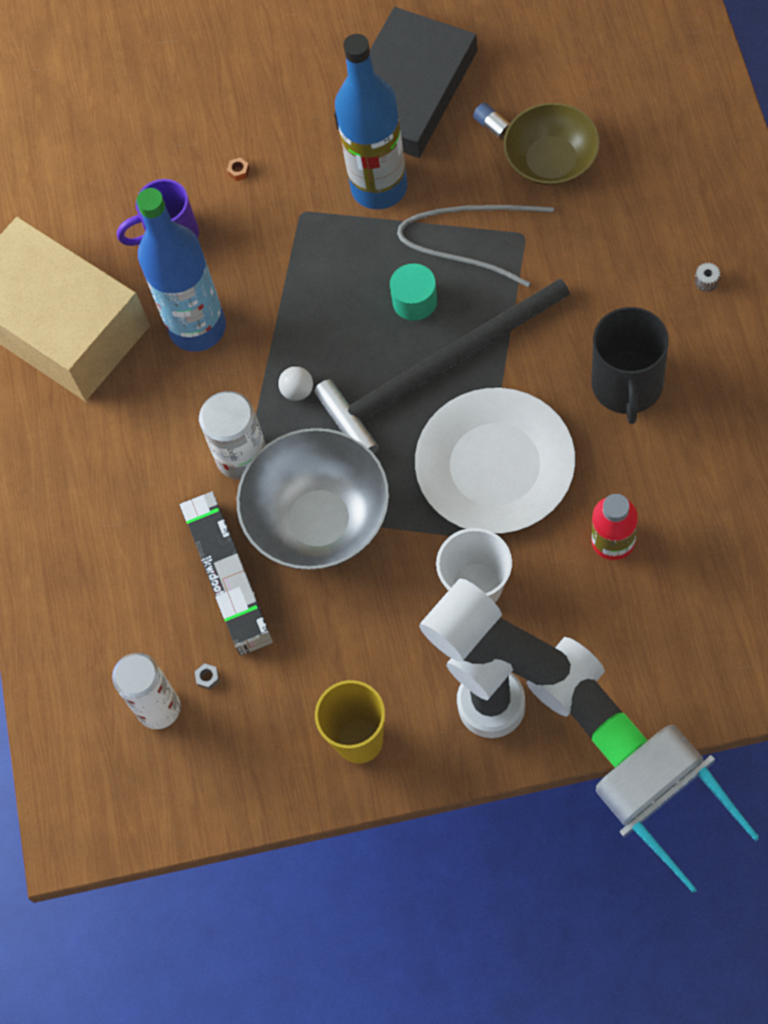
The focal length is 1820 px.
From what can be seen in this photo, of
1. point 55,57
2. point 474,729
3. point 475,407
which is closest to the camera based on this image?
point 474,729

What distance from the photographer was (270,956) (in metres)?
2.656

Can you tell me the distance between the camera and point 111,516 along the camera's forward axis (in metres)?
2.272

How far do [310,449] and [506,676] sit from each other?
438 mm

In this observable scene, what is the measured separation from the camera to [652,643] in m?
2.146

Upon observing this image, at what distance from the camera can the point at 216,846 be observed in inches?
82.58

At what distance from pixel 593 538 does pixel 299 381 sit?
1.370ft

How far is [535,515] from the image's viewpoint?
2.204 m

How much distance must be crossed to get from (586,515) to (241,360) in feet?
1.605

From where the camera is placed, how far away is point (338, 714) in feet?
6.898

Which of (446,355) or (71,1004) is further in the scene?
(71,1004)

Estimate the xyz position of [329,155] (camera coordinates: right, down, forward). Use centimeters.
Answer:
(-7.3, -47.9, 245.2)

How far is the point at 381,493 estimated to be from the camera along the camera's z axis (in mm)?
2200

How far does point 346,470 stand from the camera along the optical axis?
2.244 meters

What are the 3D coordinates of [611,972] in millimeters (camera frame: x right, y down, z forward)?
(325, 658, 2605)

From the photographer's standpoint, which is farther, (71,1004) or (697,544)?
(71,1004)

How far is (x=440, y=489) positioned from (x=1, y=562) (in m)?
0.552
